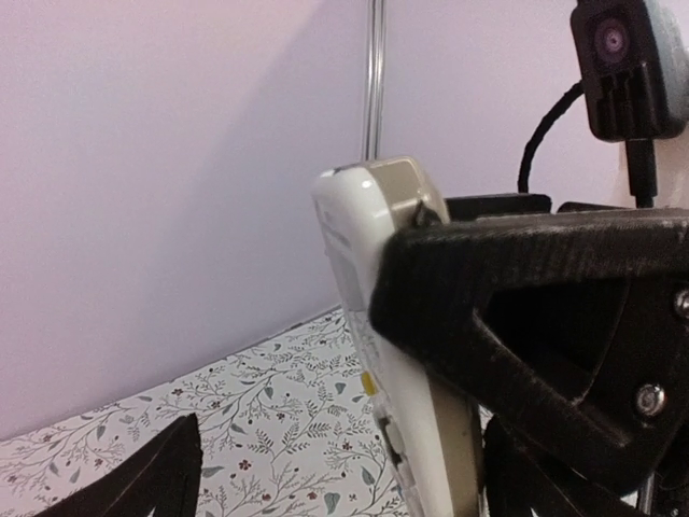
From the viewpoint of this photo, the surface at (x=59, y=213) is 16 in away.
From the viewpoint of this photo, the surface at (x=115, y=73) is 16 in away.
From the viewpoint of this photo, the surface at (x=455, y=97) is 27 in away.
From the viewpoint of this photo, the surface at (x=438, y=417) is 2 in away.
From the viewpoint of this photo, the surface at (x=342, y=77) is 29 in away.
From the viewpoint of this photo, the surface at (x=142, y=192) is 19 in away.
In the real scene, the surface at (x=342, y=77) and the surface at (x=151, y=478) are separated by 31 in, point to point.
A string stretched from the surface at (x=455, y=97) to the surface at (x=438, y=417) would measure 29 in.
